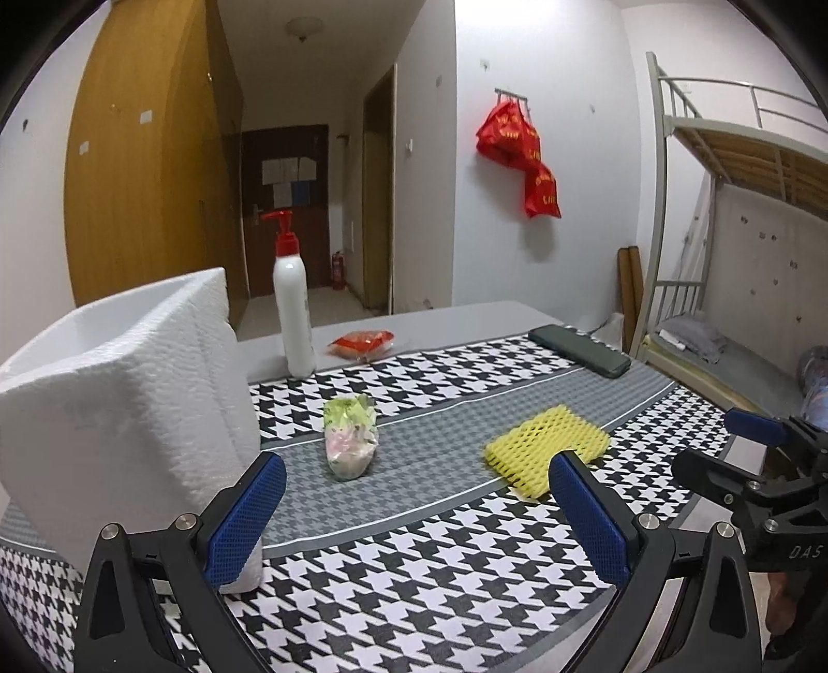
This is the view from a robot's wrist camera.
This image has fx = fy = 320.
How far away from the viewer does the sleeve sit?
approx. 249mm
How much jaw opening does the small green-and-pink soft packet require?
approx. 42mm
Estimate the distance that separates the sleeve at x=546, y=447 and the small green-and-pink soft packet at x=350, y=436.
approx. 163mm
Looking at this photo, what's the depth of the small green-and-pink soft packet?
approx. 243mm
